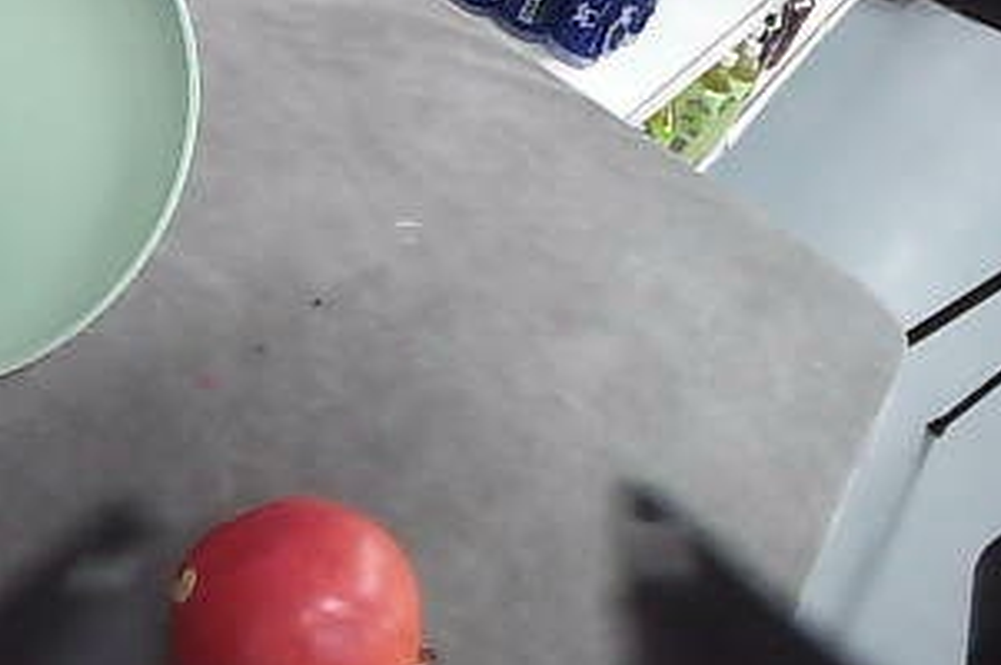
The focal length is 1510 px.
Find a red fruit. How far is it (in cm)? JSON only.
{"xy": [300, 656], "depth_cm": 45.5}
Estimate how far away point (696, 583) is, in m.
0.108
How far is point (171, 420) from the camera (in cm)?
60.0
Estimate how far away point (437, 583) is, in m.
0.587
